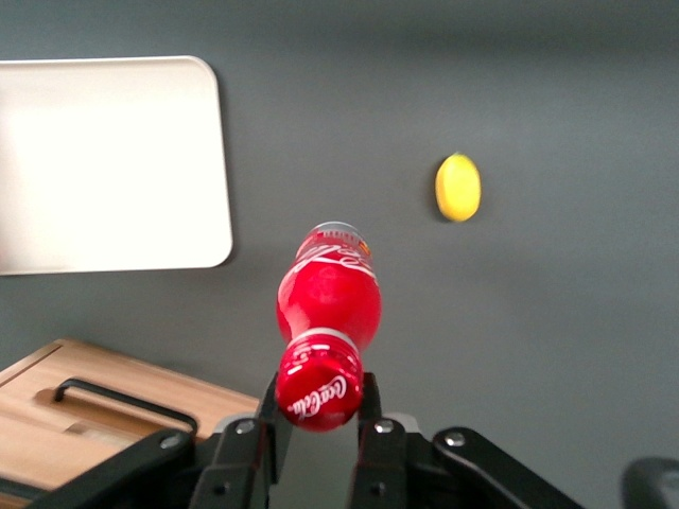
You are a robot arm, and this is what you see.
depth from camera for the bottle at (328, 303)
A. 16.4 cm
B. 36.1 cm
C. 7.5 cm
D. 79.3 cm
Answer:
A
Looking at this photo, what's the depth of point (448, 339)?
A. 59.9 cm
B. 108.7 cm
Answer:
A
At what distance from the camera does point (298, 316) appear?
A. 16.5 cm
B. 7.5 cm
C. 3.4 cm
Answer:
A
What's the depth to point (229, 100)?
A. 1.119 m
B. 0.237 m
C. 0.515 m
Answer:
C
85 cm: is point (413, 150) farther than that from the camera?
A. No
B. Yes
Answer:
A
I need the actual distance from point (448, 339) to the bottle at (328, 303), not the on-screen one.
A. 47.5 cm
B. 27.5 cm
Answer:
A
